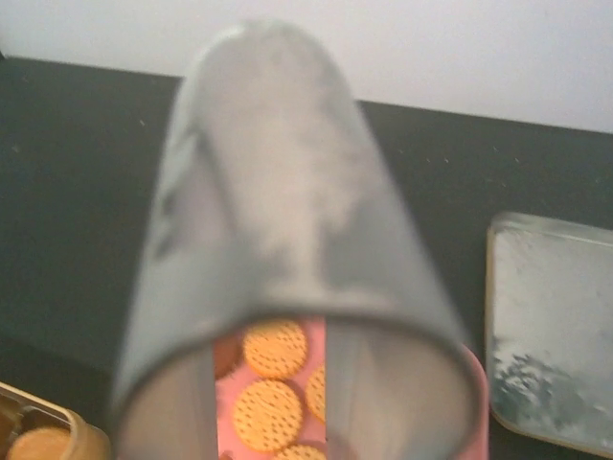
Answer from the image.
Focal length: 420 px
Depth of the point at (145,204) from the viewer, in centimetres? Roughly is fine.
42 cm

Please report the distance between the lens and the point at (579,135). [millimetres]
480 mm

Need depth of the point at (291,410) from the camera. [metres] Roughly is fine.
0.28 m

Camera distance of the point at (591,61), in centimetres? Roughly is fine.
46 cm

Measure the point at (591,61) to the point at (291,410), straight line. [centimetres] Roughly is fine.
46 cm

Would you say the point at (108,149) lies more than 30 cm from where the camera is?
yep

